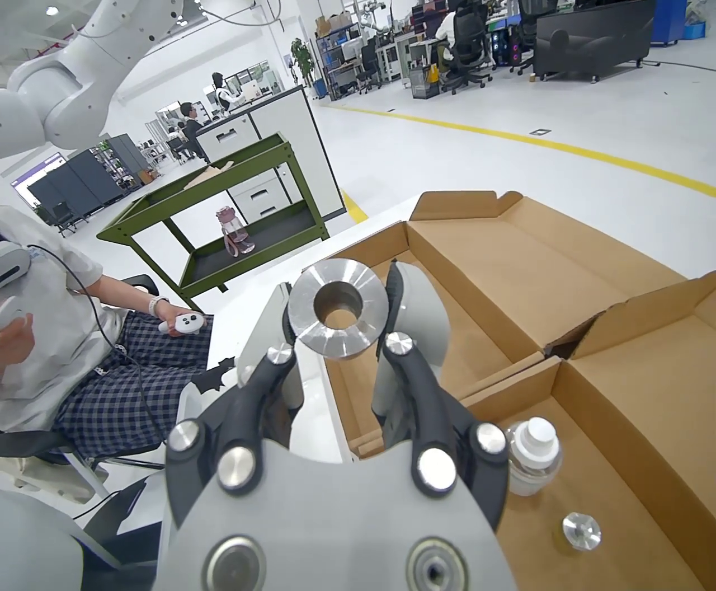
Give the 3D distance separating the small metal nut at 581,530 and the surface at 440,196. Give it in feet. Format: JSON
Answer: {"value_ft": 1.5}
Which is farther away in this picture, the surface at 233,80 or the small metal nut at 581,530? Format: JSON
Answer: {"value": "surface at 233,80"}
The surface at 557,79 — depth, in feet? Format: JSON
Answer: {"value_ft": 9.3}
How far into the scene is the surface at 440,196, counting from the camera, in feet? Format: JSON
Answer: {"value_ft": 1.6}
Between the surface at 178,100 and the surface at 102,388, what's the distance, in feet? Format: JSON
Answer: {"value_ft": 22.3}
Calculate the distance from the surface at 359,410 to the surface at 557,79. Give it in feet. Format: JSON
Answer: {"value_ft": 14.2}
